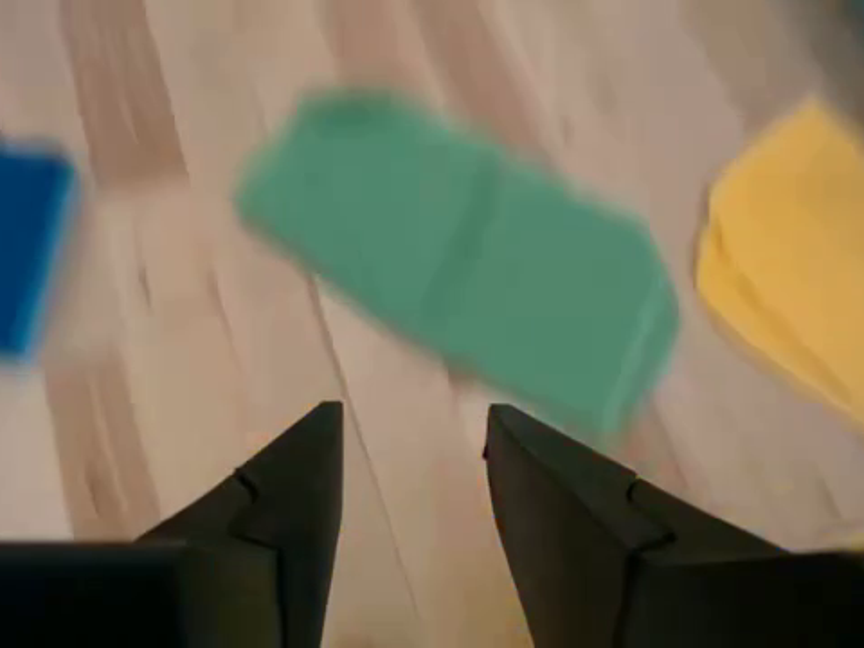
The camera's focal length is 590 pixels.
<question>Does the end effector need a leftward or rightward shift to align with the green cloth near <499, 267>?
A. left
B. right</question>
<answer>B. right</answer>
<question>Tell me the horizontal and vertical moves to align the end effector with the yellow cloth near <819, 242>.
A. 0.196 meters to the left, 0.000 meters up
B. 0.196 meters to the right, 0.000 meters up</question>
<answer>B. 0.196 meters to the right, 0.000 meters up</answer>
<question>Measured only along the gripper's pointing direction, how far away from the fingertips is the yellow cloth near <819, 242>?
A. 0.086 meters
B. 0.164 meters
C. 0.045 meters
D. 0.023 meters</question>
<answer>B. 0.164 meters</answer>
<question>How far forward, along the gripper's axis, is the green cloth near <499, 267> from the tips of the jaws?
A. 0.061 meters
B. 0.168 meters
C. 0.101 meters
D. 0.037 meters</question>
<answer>B. 0.168 meters</answer>
